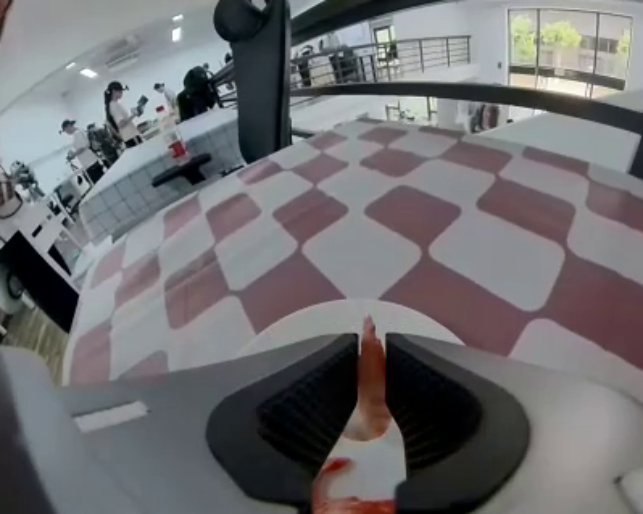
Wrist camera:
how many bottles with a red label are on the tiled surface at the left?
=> There is one.
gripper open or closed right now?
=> It's mostly closed, with the jaws pinching a reddish-orange item.
Depth to the spot at (x=365, y=387), please. Give it in centimeters.
=> around 11cm
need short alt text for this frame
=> Robot gripper over a red-and-white checkered tablecloth
How far is point (x=242, y=200) from the spot at (x=365, y=387) in centimeters?
=> around 28cm
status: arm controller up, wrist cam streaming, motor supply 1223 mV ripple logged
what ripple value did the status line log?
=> 1223 mV
distance from camera to point (x=426, y=166) in centimeters?
=> around 25cm
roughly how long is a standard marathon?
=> About 42.2 km
